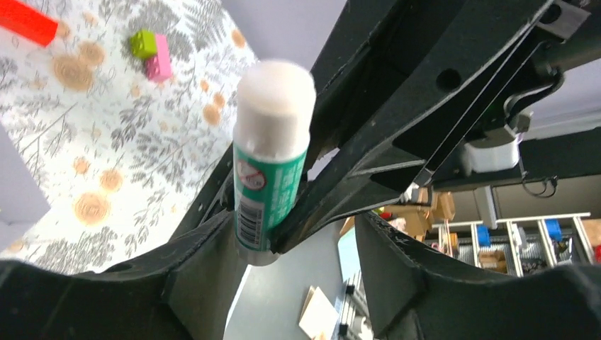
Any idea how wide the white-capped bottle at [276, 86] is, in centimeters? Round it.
2 cm

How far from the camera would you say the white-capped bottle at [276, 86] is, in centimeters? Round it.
7 cm

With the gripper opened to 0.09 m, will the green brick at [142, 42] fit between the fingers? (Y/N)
Y

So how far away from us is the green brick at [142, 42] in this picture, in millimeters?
436 mm

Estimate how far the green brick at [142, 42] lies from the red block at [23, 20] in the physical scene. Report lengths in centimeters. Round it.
13 cm

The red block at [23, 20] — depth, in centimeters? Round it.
32 cm

